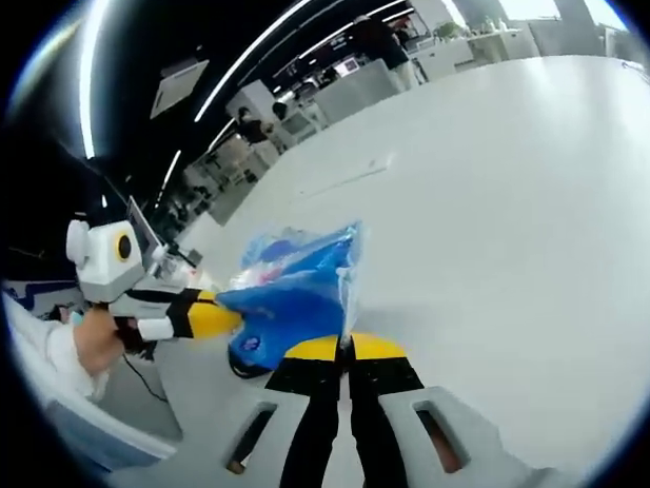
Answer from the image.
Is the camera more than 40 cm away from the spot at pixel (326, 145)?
Yes.
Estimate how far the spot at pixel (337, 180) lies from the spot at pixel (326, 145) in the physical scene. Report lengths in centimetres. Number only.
35.0
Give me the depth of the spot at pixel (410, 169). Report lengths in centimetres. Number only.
32.4
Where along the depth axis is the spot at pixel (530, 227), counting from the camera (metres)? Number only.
0.141
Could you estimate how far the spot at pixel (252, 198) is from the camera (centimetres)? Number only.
89.2
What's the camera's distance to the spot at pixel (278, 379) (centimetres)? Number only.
6.6
